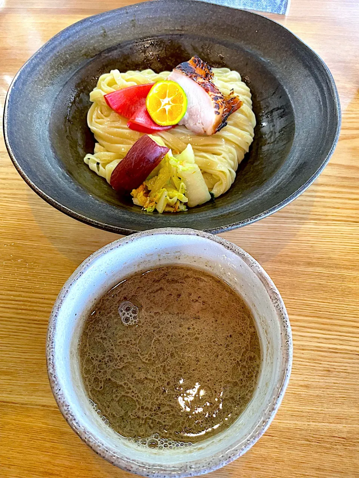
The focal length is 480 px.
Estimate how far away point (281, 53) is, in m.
0.35
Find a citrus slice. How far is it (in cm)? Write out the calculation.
Position in the image: (166, 102)
Endpoints: (165, 80), (167, 126)
Span in the image = √((167 - 165)² + (126 - 80)²) = 46 px
Actual span ≈ 3.3 cm
Depth = focal length · actual span / span in the image = 480 · 3.3 / 46 = 34.4 cm
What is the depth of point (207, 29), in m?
0.37
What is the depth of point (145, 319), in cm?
23.8
